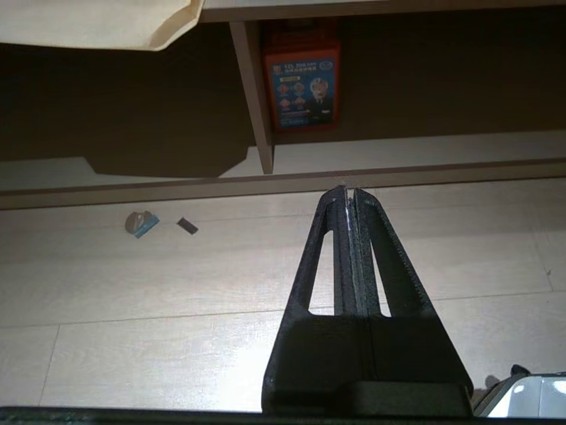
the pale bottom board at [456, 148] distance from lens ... 75.5 cm
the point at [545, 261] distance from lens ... 70.4 cm
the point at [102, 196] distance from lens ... 82.0 cm
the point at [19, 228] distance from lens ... 84.3 cm
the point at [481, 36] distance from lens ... 88.8 cm
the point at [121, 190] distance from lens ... 79.7 cm
